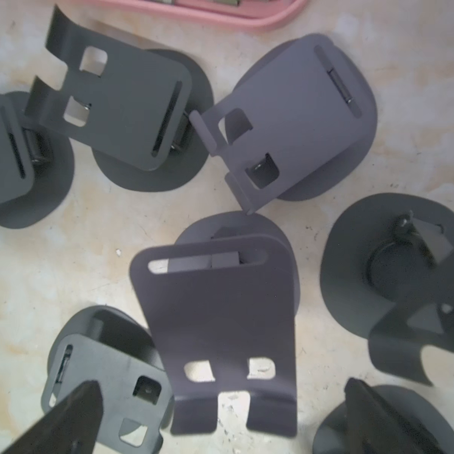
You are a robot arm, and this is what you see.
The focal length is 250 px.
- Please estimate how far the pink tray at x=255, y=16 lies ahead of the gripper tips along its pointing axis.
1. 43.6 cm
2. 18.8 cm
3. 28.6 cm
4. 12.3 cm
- 4
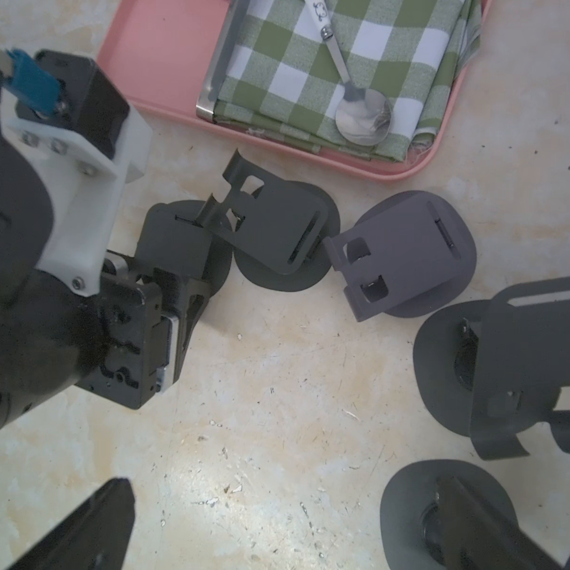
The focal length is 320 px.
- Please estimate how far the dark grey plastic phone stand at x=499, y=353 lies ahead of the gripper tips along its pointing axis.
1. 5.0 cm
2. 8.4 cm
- 1
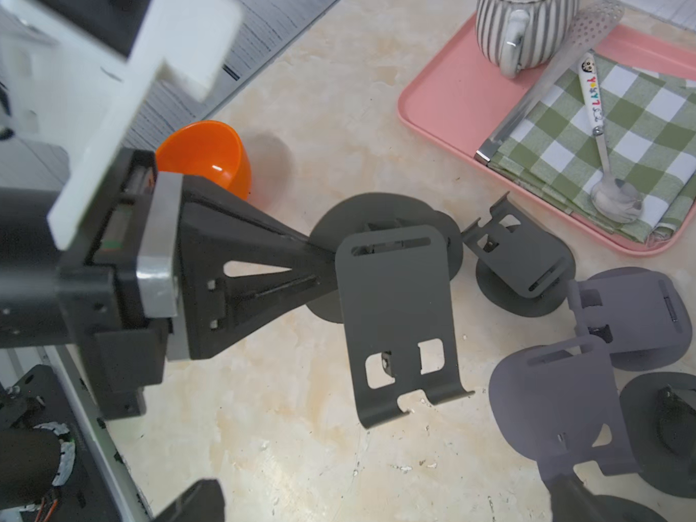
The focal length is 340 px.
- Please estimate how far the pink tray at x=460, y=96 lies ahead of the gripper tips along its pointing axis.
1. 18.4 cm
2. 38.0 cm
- 2
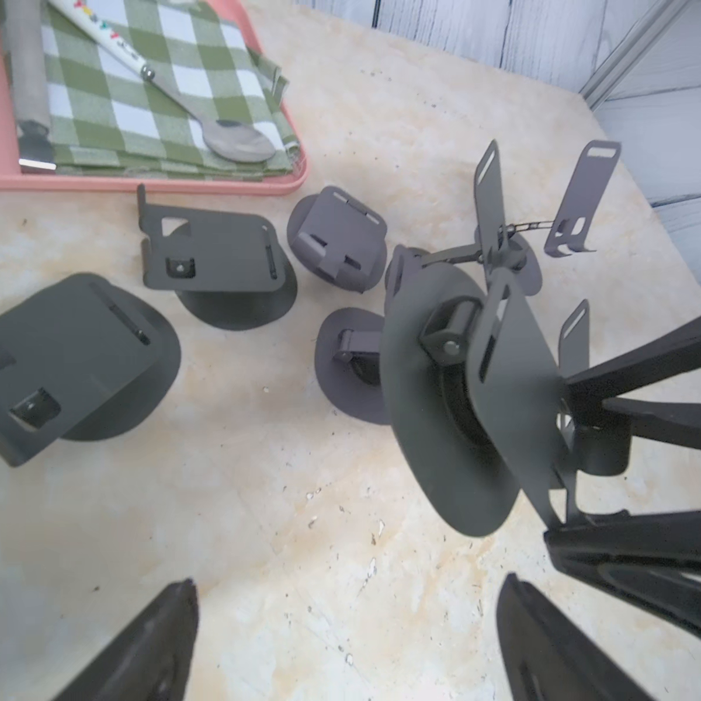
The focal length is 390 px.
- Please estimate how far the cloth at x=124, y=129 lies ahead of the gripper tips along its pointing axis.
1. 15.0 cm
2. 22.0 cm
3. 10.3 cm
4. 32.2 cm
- 2
